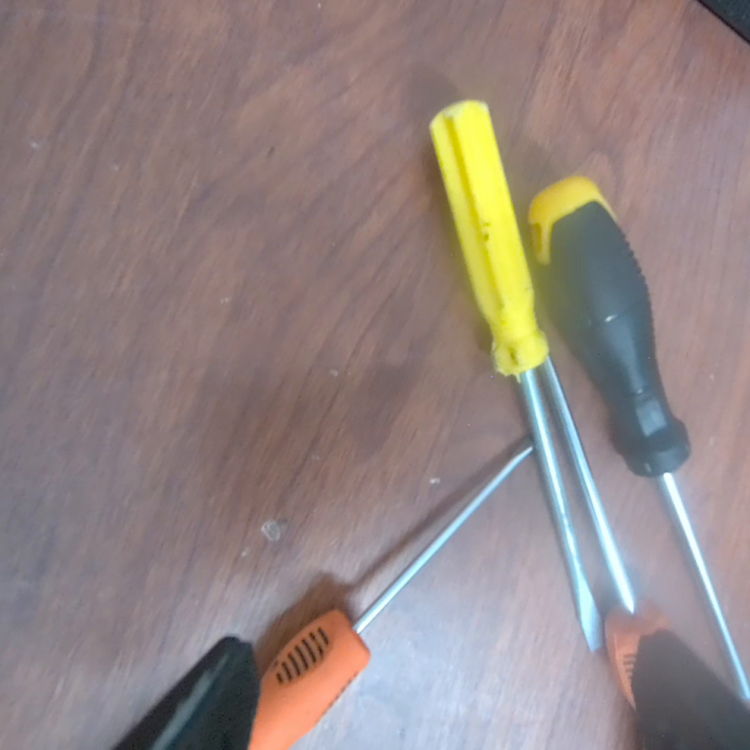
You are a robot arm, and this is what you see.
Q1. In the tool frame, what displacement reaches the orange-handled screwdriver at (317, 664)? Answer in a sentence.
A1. Move the gripper 33 mm left, 31 mm down and 17 mm forward.

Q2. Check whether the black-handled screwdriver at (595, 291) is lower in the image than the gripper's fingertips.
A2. No.

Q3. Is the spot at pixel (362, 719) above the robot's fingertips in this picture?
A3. No.

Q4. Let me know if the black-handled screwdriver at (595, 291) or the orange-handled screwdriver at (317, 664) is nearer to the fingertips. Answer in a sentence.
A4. The closer one is the orange-handled screwdriver.

